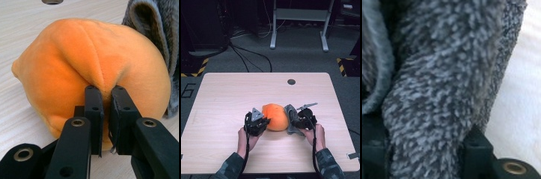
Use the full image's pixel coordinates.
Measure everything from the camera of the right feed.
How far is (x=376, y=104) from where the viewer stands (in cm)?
8.0

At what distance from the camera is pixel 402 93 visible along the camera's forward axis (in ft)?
0.237

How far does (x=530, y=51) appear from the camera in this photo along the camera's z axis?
16.9 cm

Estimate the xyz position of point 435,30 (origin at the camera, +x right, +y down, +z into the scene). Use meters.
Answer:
(-0.004, -0.015, 0.071)

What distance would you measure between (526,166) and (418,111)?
3.2 centimetres

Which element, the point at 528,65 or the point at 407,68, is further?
the point at 528,65

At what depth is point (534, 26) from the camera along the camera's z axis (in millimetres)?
175

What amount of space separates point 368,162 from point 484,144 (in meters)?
0.032

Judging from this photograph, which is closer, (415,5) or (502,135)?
(415,5)

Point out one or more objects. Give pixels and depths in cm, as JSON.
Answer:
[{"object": "grey fuzzy cloth", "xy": [425, 51], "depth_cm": 7.3}]

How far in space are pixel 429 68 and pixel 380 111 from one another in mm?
24

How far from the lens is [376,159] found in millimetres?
68

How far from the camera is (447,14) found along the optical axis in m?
0.071

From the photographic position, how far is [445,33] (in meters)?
0.071

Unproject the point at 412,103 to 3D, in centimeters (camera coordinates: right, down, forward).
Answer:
(-1.0, 0.4, 7.1)

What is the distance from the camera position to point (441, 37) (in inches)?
2.80
